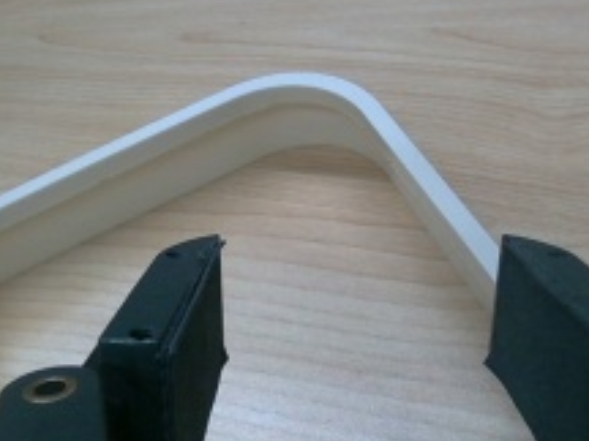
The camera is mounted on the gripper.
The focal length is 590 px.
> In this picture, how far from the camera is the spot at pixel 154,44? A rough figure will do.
Roughly 0.28 m from the viewpoint.
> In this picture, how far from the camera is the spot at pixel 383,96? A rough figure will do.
Roughly 0.22 m from the viewpoint.
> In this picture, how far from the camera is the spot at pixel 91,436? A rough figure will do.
Roughly 0.06 m from the viewpoint.
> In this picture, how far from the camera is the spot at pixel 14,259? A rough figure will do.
Roughly 0.21 m from the viewpoint.
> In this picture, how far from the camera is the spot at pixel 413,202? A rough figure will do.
Roughly 0.18 m from the viewpoint.
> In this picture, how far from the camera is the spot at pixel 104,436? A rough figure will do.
Roughly 0.06 m from the viewpoint.
